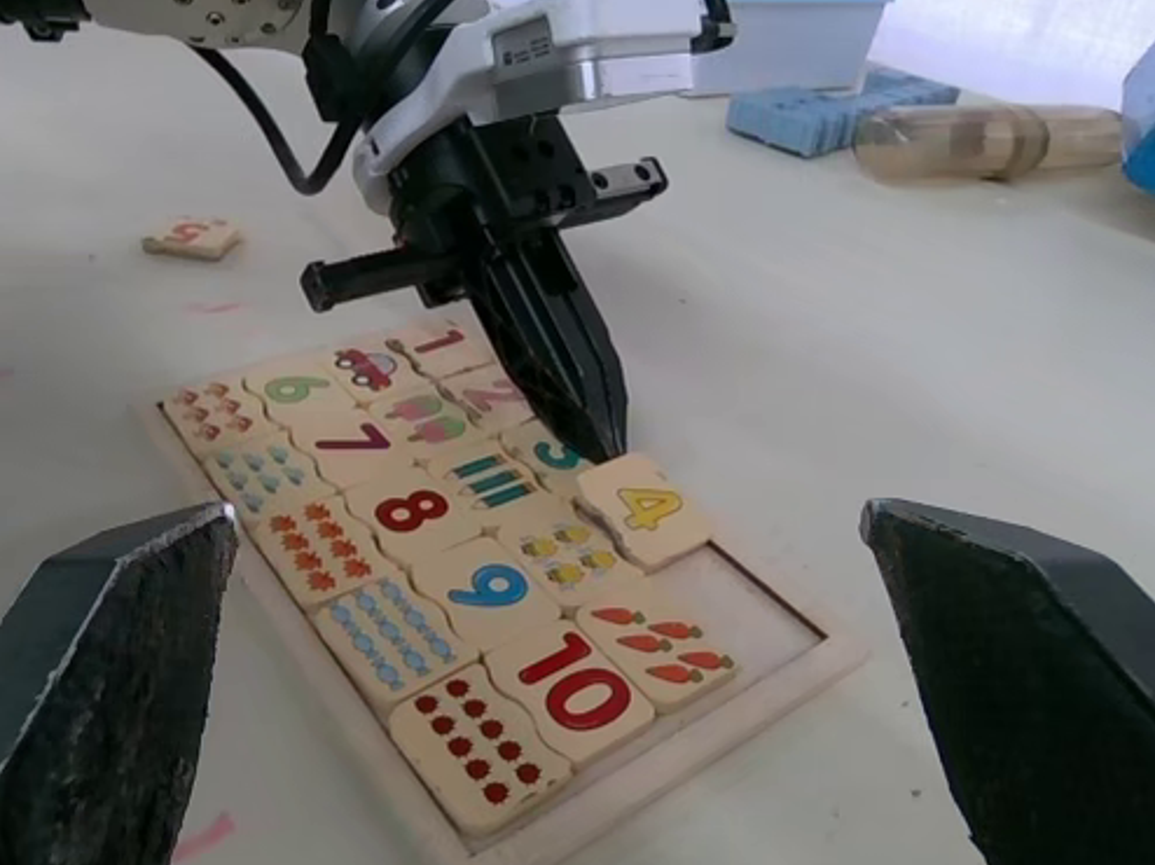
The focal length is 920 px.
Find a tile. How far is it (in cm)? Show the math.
Position in the image: (471, 742)
Edge pixels: (429, 690), (525, 810)
Apparent size = sqrt((525 - 429)**2 + (810 - 690)**2) = 154 px
Physical size ~ 3.6 cm
Distance from the camera = focal length * physical size / apparent size = 920 * 3.6 / 154 = 21.5 cm
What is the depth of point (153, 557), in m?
0.082
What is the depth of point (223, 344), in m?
0.339
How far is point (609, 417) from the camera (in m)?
0.276
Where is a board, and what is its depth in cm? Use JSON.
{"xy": [620, 665], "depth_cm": 22.5}
